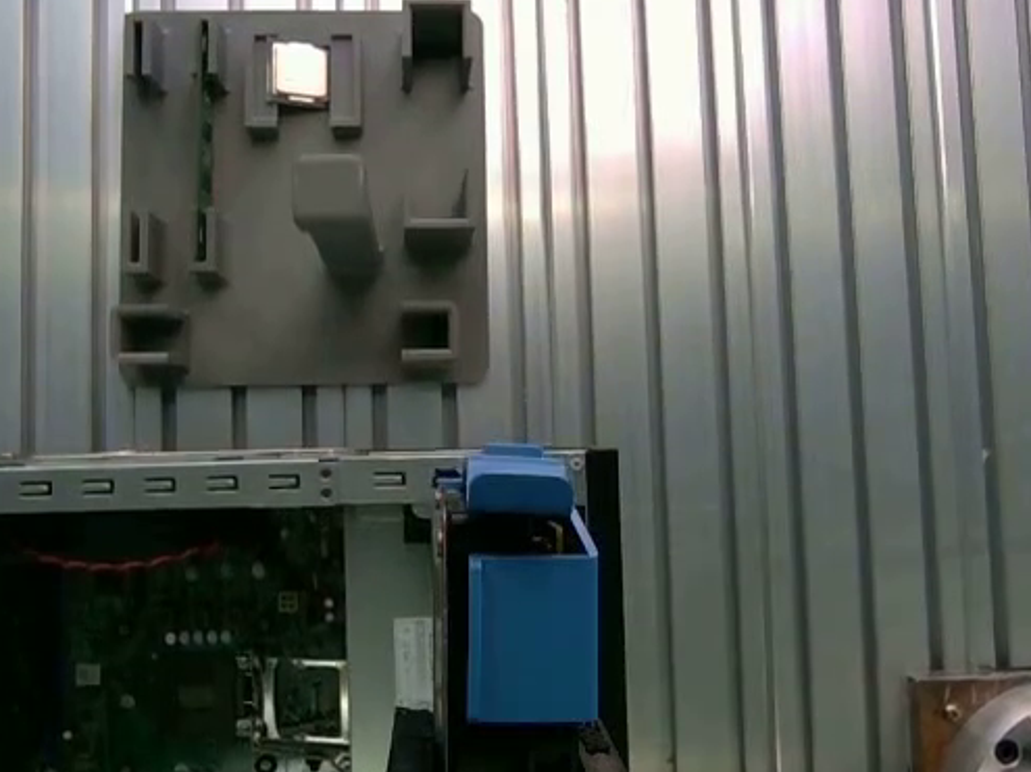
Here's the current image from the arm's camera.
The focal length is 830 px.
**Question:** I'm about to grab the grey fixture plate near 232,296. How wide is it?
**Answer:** About 203 millimetres

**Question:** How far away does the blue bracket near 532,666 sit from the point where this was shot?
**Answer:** About 126 millimetres

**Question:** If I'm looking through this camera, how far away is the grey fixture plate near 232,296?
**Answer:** About 458 millimetres

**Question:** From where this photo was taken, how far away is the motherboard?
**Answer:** About 437 millimetres

